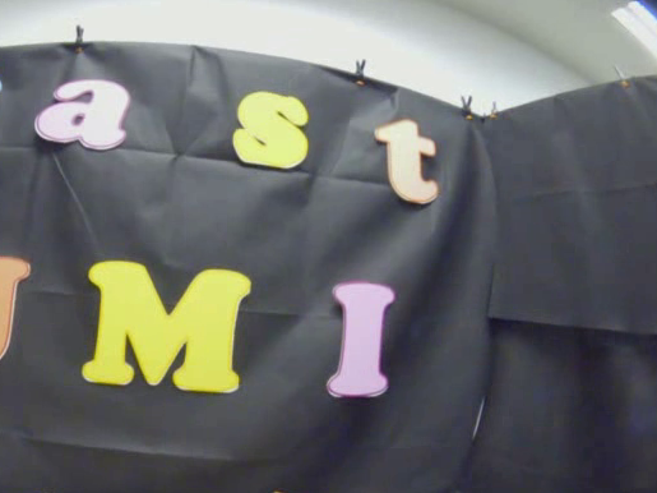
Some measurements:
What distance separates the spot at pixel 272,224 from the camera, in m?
0.958
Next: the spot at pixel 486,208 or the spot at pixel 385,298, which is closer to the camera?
spot at pixel 385,298
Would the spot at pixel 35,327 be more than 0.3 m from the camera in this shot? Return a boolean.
True
